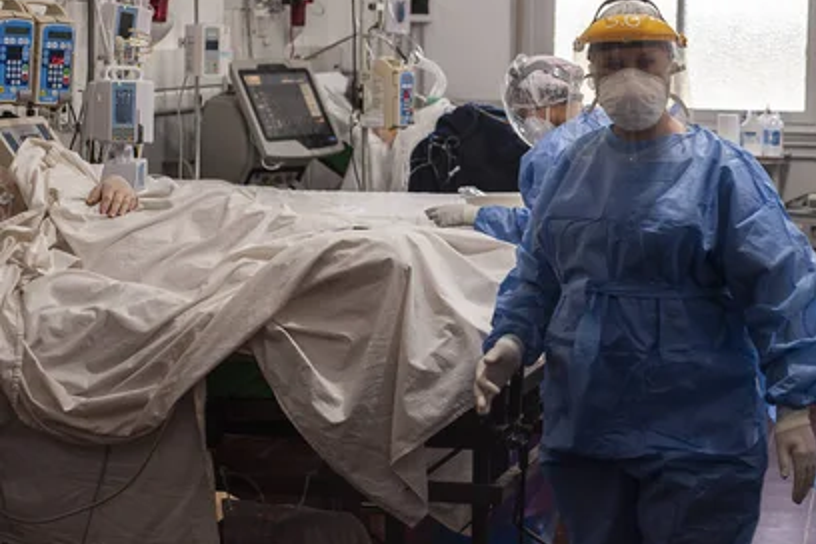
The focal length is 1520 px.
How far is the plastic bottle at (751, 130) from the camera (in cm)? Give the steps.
Opposite edges: (752, 110), (752, 154)
Actual size: about 21.0 cm
Apparent size = 154 - 110 = 44 px
Distance from the camera = focal length * actual size / apparent size = 1520 * 21.0 / 44 = 725.5 cm
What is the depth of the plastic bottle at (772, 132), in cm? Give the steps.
Opposite edges: (770, 109), (770, 157)
Actual size: about 22.7 cm
Apparent size = 157 - 109 = 48 px
Distance from the camera = focal length * actual size / apparent size = 1520 * 22.7 / 48 = 718.8 cm
